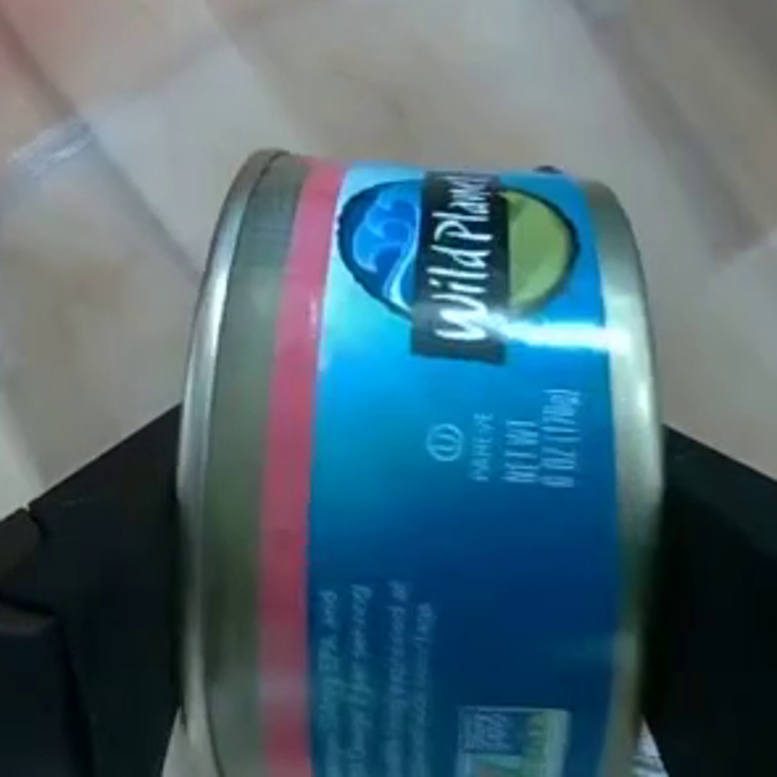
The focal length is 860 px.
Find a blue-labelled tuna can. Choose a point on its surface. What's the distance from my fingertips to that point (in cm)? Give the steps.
Where the fingertips would meet: pixel (409, 441), depth ≈ 10.9 cm
Blue-labelled tuna can: pixel (428, 462), depth ≈ 7.7 cm
Forward = object depth - fingertip depth = 7.7 - 10.9 = -3.2 cm
Right of the fingertips ≈ -0.1 cm
Down from the fingertips ≈ -0.3 cm
Total distance = sqrt(forward^2 + right^2 + down^2) = sqrt((-3.2)^2 + (-0.1)^2 + (-0.3)^2) = 3.2 cm
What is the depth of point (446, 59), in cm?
17.1
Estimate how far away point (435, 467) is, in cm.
7.7
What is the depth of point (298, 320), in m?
0.08
